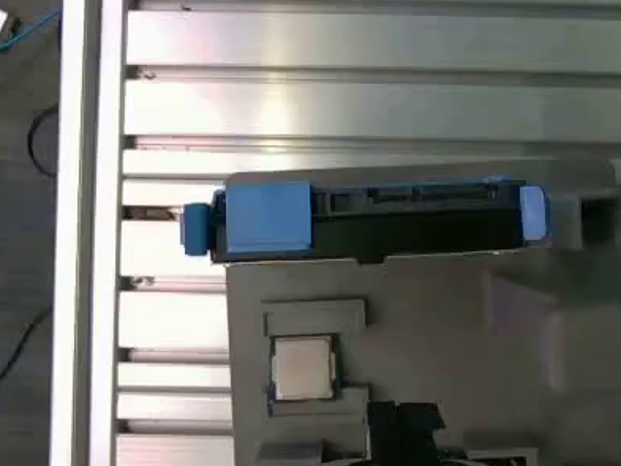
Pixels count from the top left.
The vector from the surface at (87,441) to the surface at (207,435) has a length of 70 millimetres.
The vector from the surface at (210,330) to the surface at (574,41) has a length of 265 millimetres.
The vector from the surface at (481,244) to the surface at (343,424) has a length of 185 millimetres.
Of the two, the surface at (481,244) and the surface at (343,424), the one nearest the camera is the surface at (481,244).
